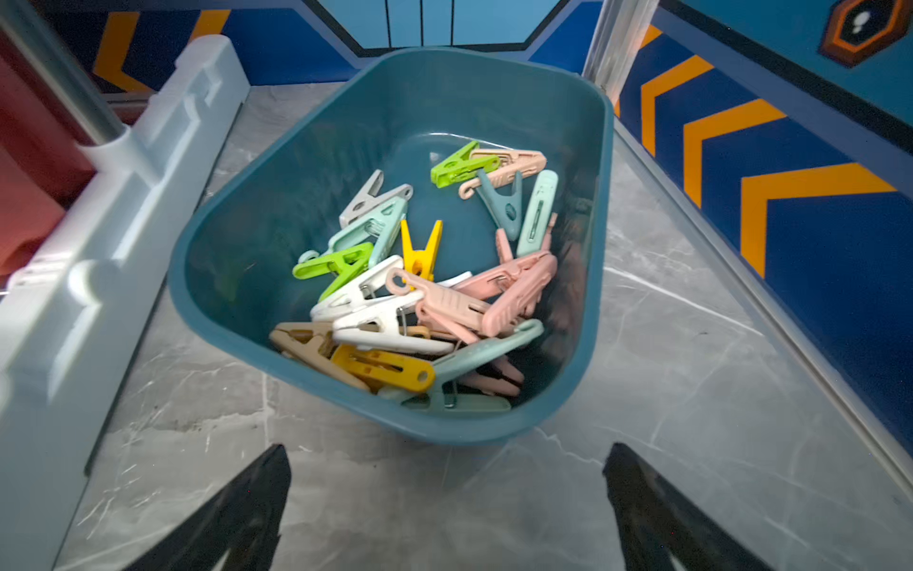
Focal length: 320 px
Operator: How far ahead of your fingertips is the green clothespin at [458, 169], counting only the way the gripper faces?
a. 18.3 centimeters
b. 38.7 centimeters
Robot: a
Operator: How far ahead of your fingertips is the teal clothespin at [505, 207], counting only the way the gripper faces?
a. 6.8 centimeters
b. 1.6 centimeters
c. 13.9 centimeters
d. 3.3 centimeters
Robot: c
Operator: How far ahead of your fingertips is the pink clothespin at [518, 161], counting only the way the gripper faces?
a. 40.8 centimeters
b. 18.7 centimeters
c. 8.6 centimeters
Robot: b
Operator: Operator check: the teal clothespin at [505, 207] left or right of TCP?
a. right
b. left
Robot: a
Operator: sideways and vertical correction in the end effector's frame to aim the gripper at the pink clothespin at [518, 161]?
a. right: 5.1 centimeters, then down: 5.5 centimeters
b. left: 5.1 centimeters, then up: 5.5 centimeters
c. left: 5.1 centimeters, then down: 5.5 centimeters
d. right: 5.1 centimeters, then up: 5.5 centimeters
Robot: d
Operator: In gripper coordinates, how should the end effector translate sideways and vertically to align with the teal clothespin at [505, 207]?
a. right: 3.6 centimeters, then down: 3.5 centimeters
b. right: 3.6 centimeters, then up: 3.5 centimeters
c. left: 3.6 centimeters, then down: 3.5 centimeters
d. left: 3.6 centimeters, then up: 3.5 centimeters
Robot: b
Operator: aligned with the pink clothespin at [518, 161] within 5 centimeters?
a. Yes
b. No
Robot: b
